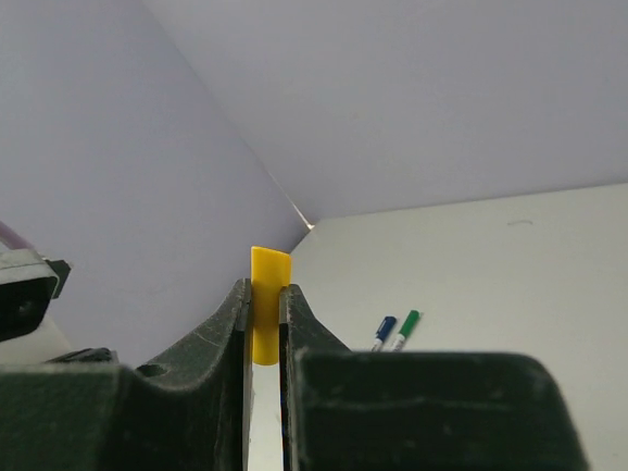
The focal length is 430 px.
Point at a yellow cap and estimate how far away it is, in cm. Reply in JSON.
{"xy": [272, 264], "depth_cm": 14.1}
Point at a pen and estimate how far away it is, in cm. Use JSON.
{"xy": [387, 324], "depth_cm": 57.8}
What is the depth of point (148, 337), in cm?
83.8
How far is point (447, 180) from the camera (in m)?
0.712
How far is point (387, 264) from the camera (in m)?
0.708
